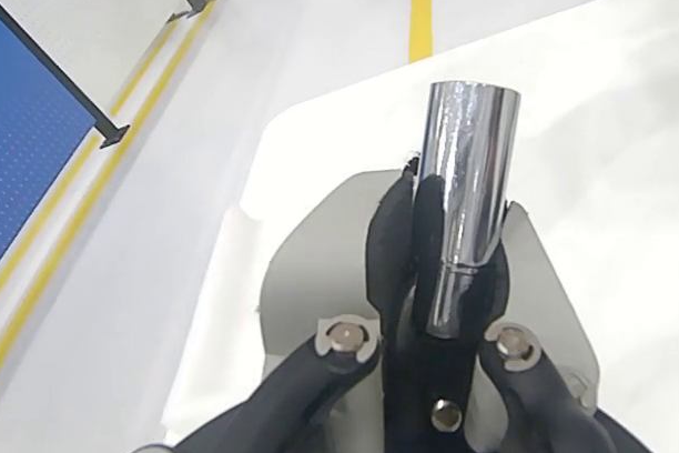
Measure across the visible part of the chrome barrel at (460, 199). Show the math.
Real span ≈ 5.2 cm
Edge pixels: (442, 338), (476, 83)
Span in pixels = √((476 − 442)² + (338 − 83)²) = 257 px
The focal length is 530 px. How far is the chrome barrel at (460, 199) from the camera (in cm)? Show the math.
Depth = focal length × real span ÷ span in pixels = 530 × 5.2 ÷ 257 = 10.7 cm
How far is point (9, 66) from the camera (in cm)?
229.4
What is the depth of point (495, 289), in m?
0.11
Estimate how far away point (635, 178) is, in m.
0.46
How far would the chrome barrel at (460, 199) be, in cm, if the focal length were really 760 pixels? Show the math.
Depth = focal length × real span ÷ span in pixels = 760 × 5.2 ÷ 257 = 15.4 cm
